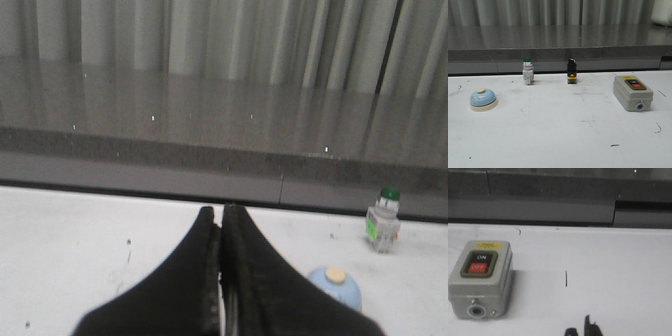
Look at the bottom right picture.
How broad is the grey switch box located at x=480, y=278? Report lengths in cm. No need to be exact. 8 centimeters
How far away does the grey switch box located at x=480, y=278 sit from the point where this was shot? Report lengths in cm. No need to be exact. 30 centimeters
